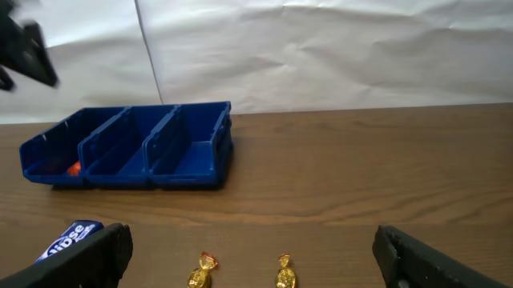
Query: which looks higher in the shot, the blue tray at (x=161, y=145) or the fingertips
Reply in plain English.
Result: In the shot, the blue tray at (x=161, y=145) appears higher than the fingertips.
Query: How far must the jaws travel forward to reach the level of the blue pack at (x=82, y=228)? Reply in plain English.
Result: Projected onto the approach axis, the distance from the fingertips to the blue pack at (x=82, y=228) comes to 5.8 in.
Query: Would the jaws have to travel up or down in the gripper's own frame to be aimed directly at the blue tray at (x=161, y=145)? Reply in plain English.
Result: In gripper coordinates, pointing straight at the blue tray at (x=161, y=145) requires the gripper to move down.
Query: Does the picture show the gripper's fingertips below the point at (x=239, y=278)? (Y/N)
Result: N.
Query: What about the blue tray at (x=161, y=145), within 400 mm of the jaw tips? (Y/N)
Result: Y
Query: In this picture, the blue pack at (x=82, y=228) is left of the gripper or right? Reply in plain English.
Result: The blue pack at (x=82, y=228) is positioned to the gripper's left.
